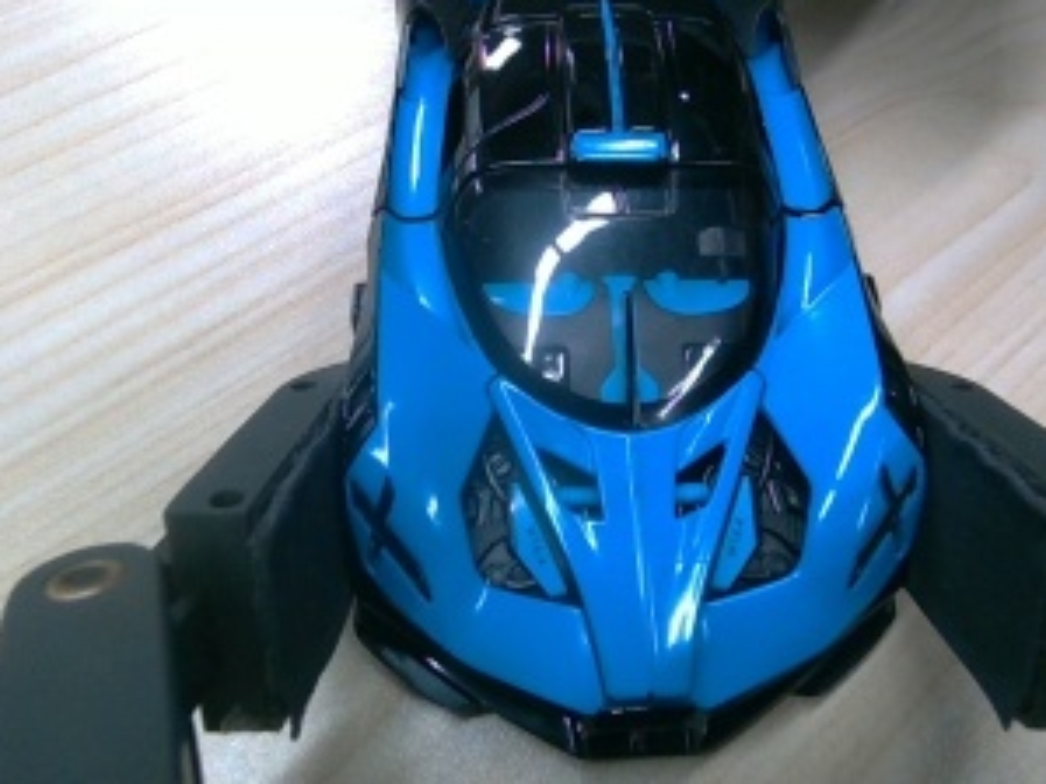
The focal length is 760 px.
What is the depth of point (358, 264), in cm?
12.9
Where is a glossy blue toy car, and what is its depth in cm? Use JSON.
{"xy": [634, 418], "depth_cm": 7.6}
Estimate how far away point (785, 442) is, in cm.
7.6
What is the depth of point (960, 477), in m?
0.07
